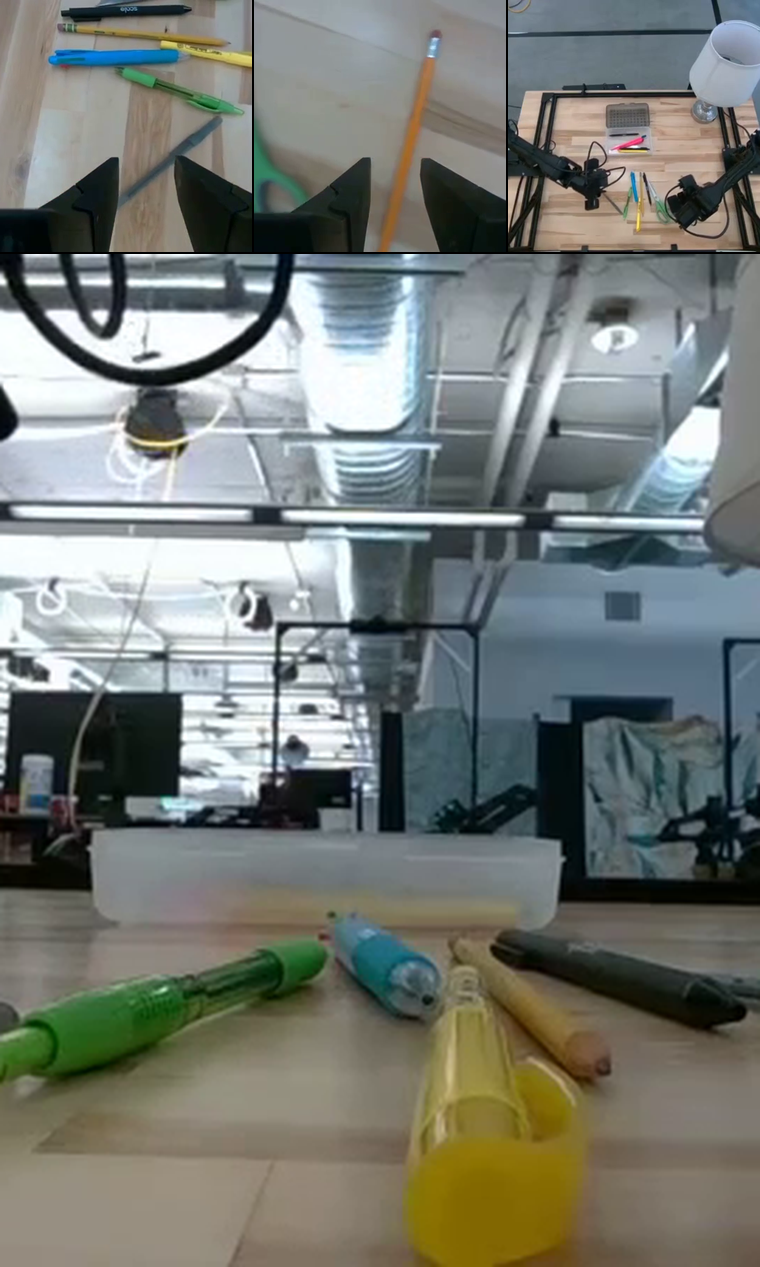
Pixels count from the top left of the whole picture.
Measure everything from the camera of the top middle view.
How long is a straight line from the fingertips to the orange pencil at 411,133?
approx 6.7 centimetres

